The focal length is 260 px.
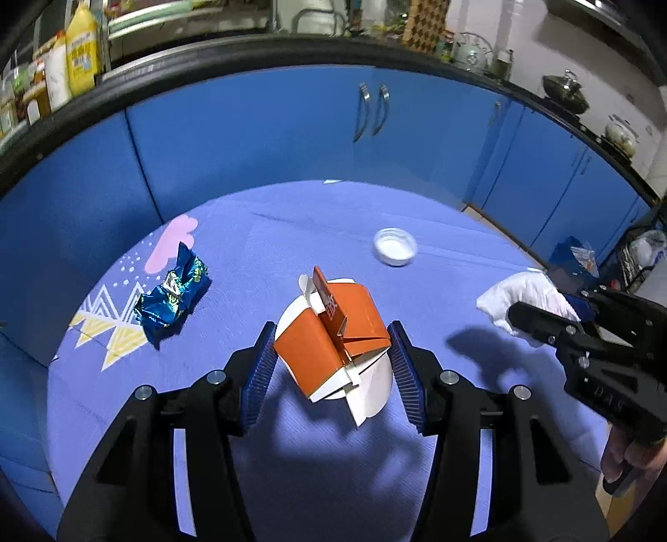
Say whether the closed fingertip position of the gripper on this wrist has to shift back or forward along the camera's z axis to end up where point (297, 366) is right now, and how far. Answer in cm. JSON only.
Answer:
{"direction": "back", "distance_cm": 3.1}

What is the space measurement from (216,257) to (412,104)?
1.633 feet

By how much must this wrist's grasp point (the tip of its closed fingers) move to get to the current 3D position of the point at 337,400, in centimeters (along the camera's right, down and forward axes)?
(0.4, 5.3, 2.4)

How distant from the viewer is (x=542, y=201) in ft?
3.202

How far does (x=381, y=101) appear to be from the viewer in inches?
15.50

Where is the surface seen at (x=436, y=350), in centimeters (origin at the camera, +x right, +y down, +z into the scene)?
(8.2, 6.5, 18.4)

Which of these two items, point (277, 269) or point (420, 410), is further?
point (277, 269)

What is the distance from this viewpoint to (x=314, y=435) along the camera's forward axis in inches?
5.44

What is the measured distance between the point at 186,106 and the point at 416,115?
48.1 cm

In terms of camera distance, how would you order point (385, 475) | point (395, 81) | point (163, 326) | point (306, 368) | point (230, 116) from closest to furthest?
point (306, 368) < point (385, 475) < point (163, 326) < point (230, 116) < point (395, 81)

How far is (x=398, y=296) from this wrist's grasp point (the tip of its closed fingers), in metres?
0.102

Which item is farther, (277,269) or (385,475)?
(277,269)

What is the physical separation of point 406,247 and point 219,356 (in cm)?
18.8

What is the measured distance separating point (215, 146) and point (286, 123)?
0.104 meters

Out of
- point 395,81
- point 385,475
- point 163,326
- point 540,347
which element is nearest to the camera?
point 385,475

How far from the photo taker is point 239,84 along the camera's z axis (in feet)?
0.755

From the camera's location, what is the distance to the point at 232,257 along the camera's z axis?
0.226 m

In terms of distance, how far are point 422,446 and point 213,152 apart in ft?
1.190

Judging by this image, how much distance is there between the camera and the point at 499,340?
19.1cm

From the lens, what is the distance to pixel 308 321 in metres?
0.101

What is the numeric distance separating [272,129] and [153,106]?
16.5cm

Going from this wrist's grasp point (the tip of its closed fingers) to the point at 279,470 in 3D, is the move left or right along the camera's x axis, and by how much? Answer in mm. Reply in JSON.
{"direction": "left", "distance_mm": 32}

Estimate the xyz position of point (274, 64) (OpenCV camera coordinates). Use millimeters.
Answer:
(-71, -251, 237)

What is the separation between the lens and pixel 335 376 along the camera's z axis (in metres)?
0.095

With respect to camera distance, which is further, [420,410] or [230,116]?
[230,116]

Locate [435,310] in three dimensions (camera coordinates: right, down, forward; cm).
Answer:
(8.9, 3.6, 20.8)

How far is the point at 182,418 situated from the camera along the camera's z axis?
61 mm
